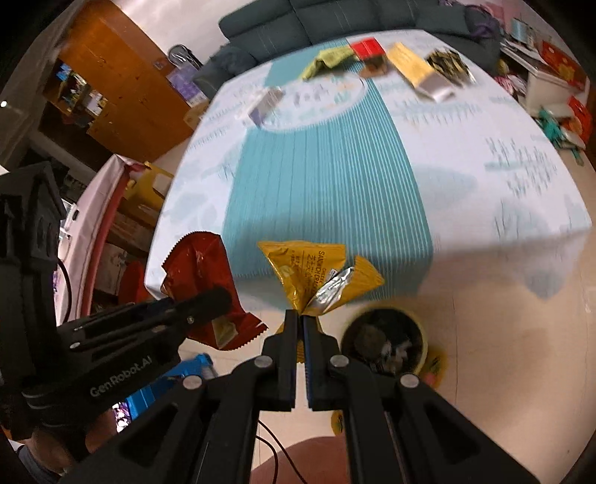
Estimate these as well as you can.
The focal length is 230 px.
pixel (305,106) camera distance: 31.7 cm
camera depth of pixel (480,366): 54.7 cm
which nearer pixel (336,95) or pixel (301,89): pixel (336,95)
